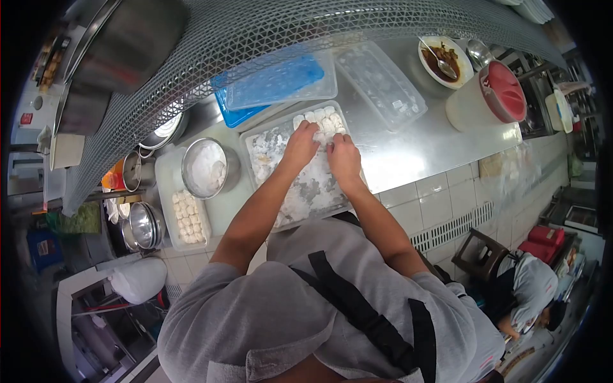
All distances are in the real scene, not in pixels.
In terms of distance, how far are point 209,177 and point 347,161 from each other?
38.4 centimetres

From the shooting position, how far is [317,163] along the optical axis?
54.3cm

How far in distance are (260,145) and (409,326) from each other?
553 mm

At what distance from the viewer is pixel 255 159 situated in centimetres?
53.5

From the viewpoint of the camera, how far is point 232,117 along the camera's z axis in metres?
0.484

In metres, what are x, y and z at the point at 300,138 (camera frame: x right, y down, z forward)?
(-0.022, -0.117, 0.443)

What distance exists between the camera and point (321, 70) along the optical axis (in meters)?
0.439

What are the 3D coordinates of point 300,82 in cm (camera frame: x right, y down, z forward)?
(-2.5, -27.4, 45.2)

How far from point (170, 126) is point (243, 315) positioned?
26.27 inches

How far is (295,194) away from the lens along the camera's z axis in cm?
55.4

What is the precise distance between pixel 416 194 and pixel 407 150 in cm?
94.9

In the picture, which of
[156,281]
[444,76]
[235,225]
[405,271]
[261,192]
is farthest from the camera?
[156,281]

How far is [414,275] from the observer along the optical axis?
0.911 ft

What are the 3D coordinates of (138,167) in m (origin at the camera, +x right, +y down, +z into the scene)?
(-0.710, -0.088, 0.574)

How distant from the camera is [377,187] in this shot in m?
0.537

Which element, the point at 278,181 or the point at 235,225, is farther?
the point at 278,181

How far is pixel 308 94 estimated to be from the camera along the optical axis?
1.485ft

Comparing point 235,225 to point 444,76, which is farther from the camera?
point 444,76

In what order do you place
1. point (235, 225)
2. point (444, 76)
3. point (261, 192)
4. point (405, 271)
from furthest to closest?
point (444, 76), point (261, 192), point (235, 225), point (405, 271)

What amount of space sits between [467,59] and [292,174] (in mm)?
751

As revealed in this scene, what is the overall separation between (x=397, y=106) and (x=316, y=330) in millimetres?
590

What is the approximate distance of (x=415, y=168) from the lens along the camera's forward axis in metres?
0.535
